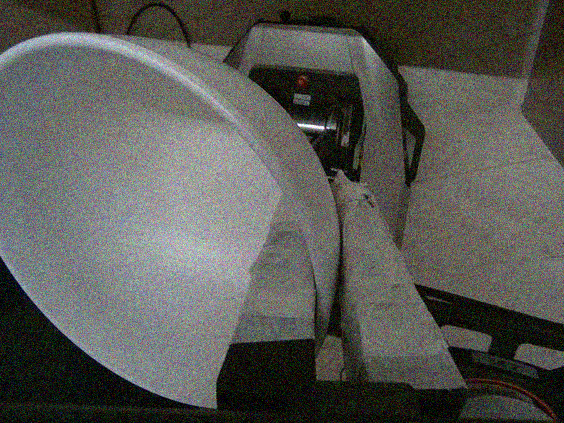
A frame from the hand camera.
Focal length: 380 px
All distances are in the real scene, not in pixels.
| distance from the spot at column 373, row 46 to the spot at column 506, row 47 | 37.7 cm |
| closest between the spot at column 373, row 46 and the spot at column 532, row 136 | The spot at column 373, row 46 |
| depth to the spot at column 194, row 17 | 110.9 cm |
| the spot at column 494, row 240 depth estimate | 113.6 cm |
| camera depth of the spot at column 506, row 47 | 90.5 cm |
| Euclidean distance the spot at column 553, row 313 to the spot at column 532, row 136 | 60.6 cm |
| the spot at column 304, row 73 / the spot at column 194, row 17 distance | 46.6 cm |
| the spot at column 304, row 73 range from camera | 86.3 cm |
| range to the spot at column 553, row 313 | 117.6 cm |
